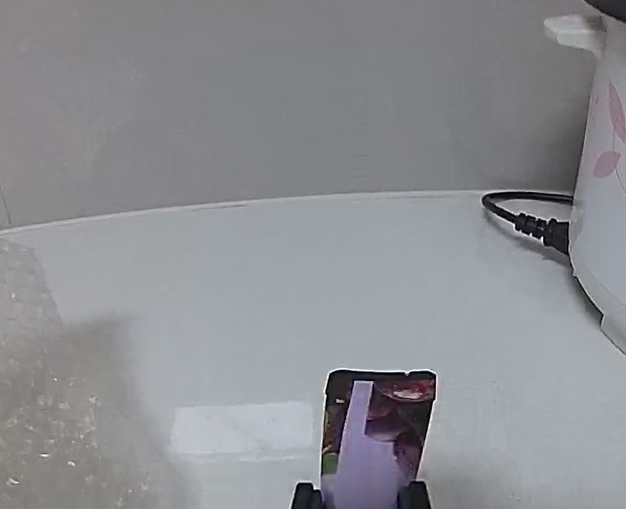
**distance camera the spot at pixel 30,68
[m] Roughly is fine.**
0.43

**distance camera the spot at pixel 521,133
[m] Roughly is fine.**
0.47

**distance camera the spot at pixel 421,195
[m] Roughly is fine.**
0.50

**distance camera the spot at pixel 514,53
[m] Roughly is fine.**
0.43

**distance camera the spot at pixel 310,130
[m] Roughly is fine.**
0.47

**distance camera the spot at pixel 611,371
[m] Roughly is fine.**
0.31

